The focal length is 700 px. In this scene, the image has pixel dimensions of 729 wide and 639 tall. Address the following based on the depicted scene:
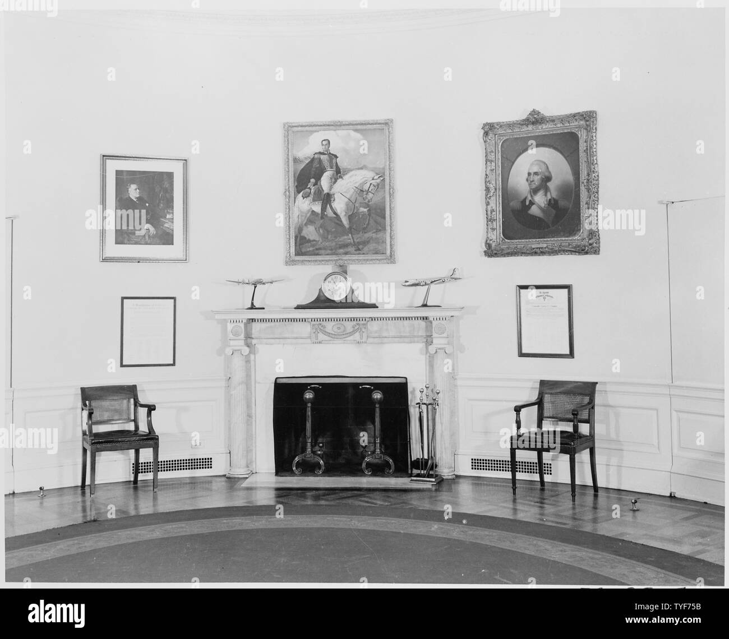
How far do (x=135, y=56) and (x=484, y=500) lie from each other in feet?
18.2

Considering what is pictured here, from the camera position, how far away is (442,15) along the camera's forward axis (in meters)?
7.12

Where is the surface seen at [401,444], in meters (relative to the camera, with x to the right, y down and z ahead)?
(0.37, 1.23, 6.92)

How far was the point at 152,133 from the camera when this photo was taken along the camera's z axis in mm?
7199

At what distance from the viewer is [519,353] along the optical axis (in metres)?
7.05

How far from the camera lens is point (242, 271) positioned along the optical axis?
7.39m

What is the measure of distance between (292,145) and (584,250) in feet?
10.4

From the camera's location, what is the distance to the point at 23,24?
6746mm

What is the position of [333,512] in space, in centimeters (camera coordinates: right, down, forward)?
(-26, 158, 575)

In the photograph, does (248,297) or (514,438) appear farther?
(248,297)

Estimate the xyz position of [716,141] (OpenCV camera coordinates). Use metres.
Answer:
(3.02, -1.53, 6.02)

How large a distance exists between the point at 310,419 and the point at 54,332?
8.72 ft

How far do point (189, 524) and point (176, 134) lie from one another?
13.1 feet

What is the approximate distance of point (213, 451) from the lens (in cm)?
735

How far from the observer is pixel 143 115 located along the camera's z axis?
7.18 meters

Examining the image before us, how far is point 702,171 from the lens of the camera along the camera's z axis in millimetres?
6090

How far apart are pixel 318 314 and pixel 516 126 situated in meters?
2.72

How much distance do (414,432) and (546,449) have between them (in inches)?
60.1

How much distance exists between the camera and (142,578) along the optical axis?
4301 mm
